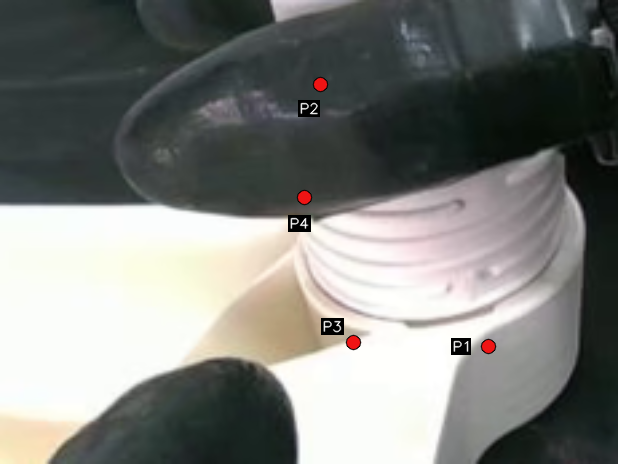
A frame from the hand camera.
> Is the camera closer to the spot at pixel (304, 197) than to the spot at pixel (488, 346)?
Yes.
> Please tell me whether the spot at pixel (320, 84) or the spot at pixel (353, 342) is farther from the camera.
spot at pixel (353, 342)
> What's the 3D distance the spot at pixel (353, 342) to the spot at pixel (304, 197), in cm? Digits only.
4.9
